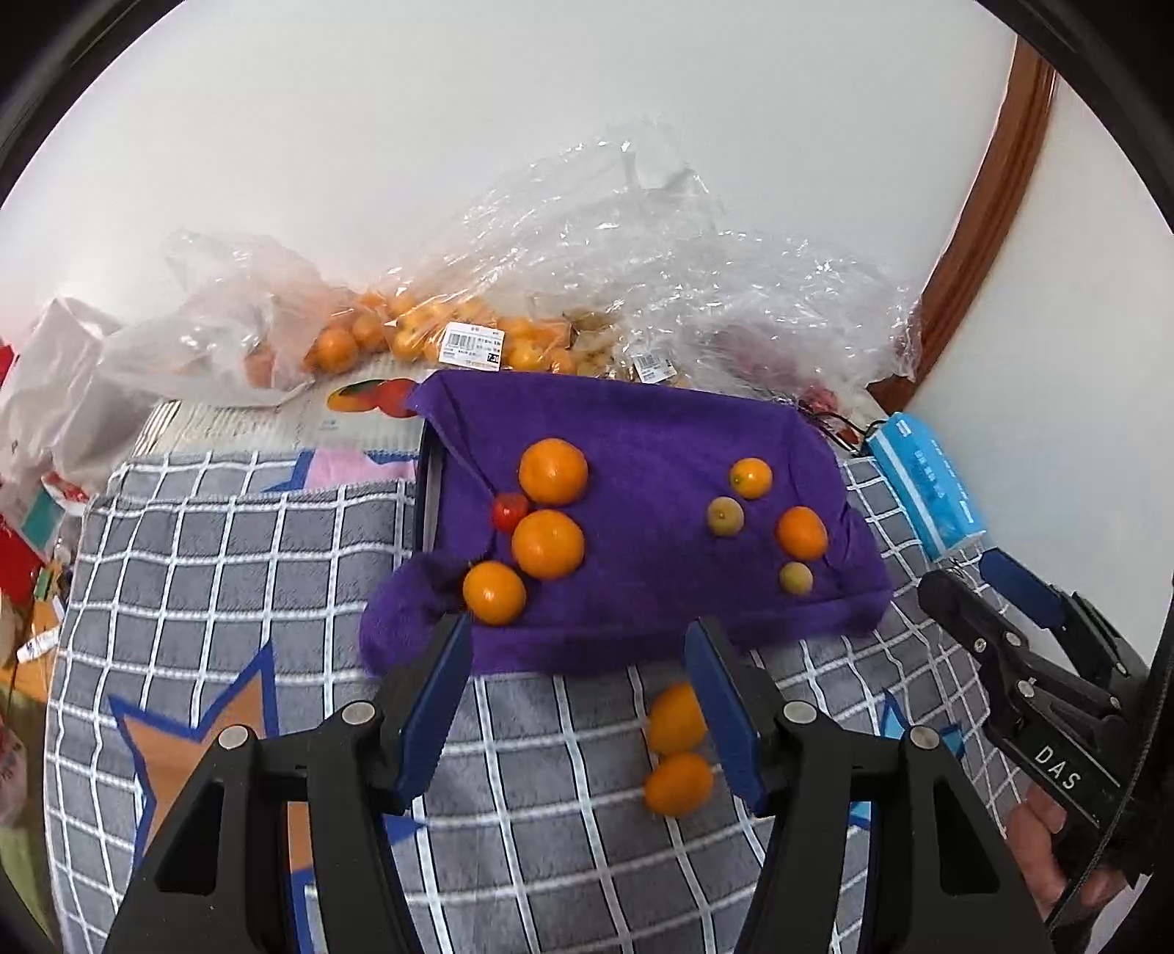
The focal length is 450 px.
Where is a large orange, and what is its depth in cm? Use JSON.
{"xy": [548, 544], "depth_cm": 24.8}
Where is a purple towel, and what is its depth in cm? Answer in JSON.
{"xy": [662, 452], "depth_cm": 35.4}
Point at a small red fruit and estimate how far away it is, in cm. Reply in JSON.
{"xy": [511, 508], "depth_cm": 26.5}
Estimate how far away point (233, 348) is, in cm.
21.2
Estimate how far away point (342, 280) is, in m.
0.364
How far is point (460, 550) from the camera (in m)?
0.256
